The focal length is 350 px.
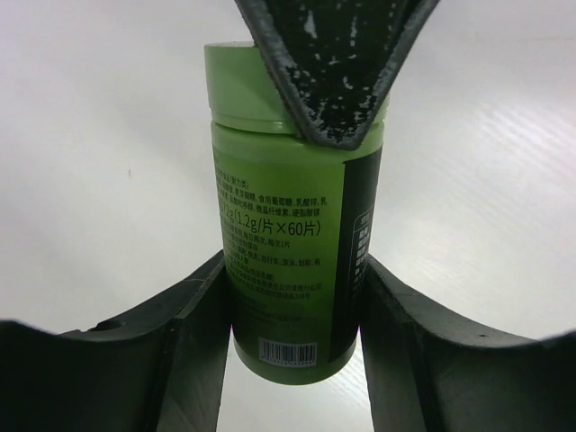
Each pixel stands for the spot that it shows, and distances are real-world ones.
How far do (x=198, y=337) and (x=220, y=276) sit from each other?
27mm

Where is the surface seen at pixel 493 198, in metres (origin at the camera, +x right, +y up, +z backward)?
(0.138, 0.012, -0.240)

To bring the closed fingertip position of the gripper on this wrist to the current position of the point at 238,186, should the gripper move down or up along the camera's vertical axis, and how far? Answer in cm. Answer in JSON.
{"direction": "up", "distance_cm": 2.7}

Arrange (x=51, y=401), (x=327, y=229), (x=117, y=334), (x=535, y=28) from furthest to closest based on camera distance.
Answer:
(x=535, y=28) > (x=327, y=229) > (x=117, y=334) > (x=51, y=401)

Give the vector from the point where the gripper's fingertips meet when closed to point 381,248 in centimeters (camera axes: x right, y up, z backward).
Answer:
(6.5, -0.5, -11.1)

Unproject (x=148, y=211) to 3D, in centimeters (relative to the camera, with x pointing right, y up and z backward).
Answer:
(-12.4, 0.5, -30.2)

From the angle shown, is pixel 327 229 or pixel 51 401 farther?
pixel 327 229

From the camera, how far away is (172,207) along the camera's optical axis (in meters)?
0.297

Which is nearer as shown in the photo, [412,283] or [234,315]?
[234,315]

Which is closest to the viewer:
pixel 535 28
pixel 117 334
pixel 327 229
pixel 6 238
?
pixel 117 334

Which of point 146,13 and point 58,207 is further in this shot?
point 58,207

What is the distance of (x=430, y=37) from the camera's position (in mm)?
241

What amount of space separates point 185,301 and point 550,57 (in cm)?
26.8

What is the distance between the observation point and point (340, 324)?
11.2cm

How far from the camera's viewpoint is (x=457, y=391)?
0.057 metres

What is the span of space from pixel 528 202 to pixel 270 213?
0.726 feet

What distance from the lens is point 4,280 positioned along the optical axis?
1.134 ft

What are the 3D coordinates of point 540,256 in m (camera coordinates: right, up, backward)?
(0.168, -0.027, -0.236)

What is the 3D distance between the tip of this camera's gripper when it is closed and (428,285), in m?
0.147

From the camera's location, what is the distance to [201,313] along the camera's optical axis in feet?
0.307

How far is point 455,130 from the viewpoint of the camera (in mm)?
242

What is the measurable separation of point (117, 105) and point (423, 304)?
0.305 m

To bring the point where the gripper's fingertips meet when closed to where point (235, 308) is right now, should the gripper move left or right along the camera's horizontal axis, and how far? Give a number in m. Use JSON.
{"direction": "left", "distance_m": 0.020}

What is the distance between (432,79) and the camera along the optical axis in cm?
24.3

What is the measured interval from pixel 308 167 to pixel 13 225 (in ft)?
1.237

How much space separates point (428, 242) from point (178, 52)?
0.247m

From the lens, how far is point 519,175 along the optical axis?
0.772 ft
